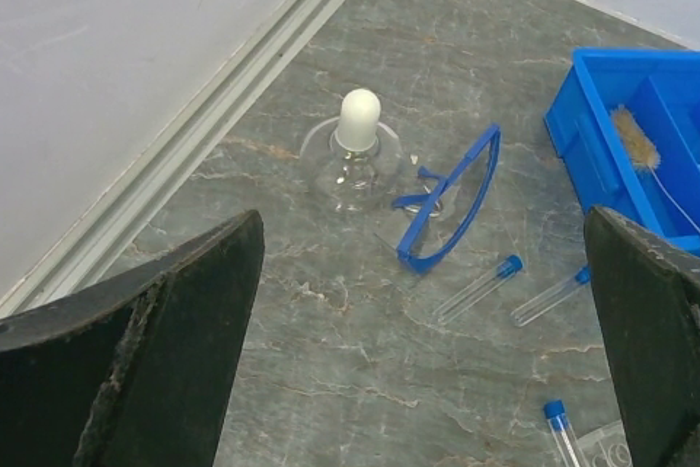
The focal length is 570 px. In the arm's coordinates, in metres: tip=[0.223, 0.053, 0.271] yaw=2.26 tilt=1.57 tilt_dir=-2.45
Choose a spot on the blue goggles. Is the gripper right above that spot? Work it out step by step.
Blue goggles: at (456, 192)
Going straight down, the gripper lands at: (341, 453)
Error right in the picture: about 0.077 m
Error up in the picture: about 0.205 m
Picture right, in the arm's axes = (cos(yaw), sin(yaw)) = (cos(2.26), sin(2.26)) = (-0.636, 0.772)
Picture up, in the arm's axes = (-sin(yaw), cos(yaw)) = (-0.772, -0.636)
Move = error right * picture right + error up * picture up = 0.077 * (-0.636, 0.772) + 0.205 * (-0.772, -0.636) = (-0.207, -0.071) m
Goal = tip + move = (0.223, 0.053) + (-0.207, -0.071) = (0.016, -0.018) m
Distance to move = sqrt((-0.207)^2 + (-0.071)^2) = 0.219 m
Lined up (within 0.02 m)? 0.219 >= 0.02, so no
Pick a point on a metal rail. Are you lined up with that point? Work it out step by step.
Metal rail: at (233, 86)
Going straight down, the gripper lands at: (341, 453)
Error right in the picture: about -0.133 m
Error up in the picture: about 0.314 m
Picture right, in the arm's axes = (cos(yaw), sin(yaw)) = (cos(2.26), sin(2.26)) = (-0.636, 0.772)
Picture up, in the arm's axes = (-sin(yaw), cos(yaw)) = (-0.772, -0.636)
Move = error right * picture right + error up * picture up = -0.133 * (-0.636, 0.772) + 0.314 * (-0.772, -0.636) = (-0.158, -0.302) m
Goal = tip + move = (0.223, 0.053) + (-0.158, -0.302) = (0.065, -0.249) m
Distance to move = sqrt((-0.158)^2 + (-0.302)^2) = 0.341 m
Lined up (within 0.02 m)? 0.341 >= 0.02, so no
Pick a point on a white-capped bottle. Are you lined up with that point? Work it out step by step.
White-capped bottle: at (354, 152)
Going straight down, the gripper lands at: (341, 453)
Error right in the picture: about -0.014 m, ignoring height (the point only appears right of the landing spot because of the viewpoint)
Error up in the picture: about 0.185 m
Picture right, in the arm's axes = (cos(yaw), sin(yaw)) = (cos(2.26), sin(2.26)) = (-0.636, 0.772)
Picture up, in the arm's axes = (-sin(yaw), cos(yaw)) = (-0.772, -0.636)
Move = error right * picture right + error up * picture up = -0.014 * (-0.636, 0.772) + 0.185 * (-0.772, -0.636) = (-0.134, -0.128) m
Goal = tip + move = (0.223, 0.053) + (-0.134, -0.128) = (0.089, -0.075) m
Distance to move = sqrt((-0.134)^2 + (-0.128)^2) = 0.185 m
Lined up (within 0.02 m)? 0.185 >= 0.02, so no
